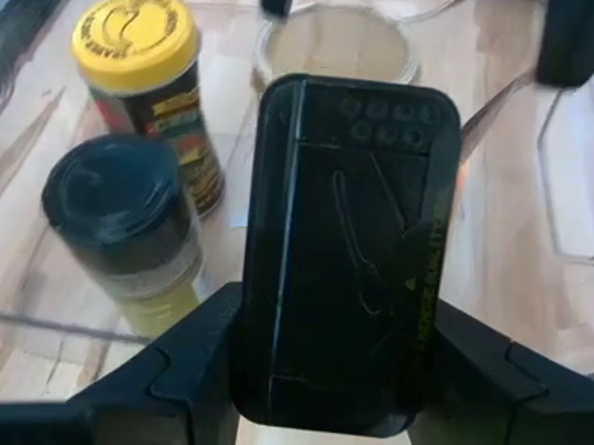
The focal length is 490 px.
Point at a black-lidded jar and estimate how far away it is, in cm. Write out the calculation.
Pixel: (117, 210)
Opposite edges: (85, 266), (183, 189)
Size in pixels = sqrt((183 - 85)^2 + (266 - 189)^2) = 125 px
Actual size: about 3.9 cm
Distance from the camera = focal length * actual size / size in pixels = 490 * 3.9 / 125 = 15.3 cm
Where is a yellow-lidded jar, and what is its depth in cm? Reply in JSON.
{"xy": [135, 34], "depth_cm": 18.6}
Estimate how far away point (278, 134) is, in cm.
7.5
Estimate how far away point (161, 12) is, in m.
0.19
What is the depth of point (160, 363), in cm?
6.8
